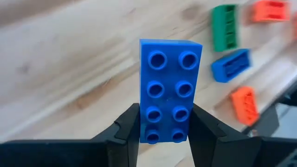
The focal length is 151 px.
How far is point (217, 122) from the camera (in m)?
0.075
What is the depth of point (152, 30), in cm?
19.0
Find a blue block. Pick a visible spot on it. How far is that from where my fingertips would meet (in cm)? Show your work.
Where the fingertips would meet: pixel (163, 111), depth: about 11.0 cm
Blue block: pixel (169, 96), depth: about 9.3 cm
Forward = object depth - fingertip depth = 9.3 - 11.0 = -1.7 cm
Right of the fingertips: about 0.2 cm
Down from the fingertips: about -1.2 cm
Straight-line distance = sqrt(forward^2 + right^2 + down^2) = sqrt((-1.7)^2 + 0.2^2 + (-1.2)^2) = 2.1 cm
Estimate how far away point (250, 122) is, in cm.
26.3
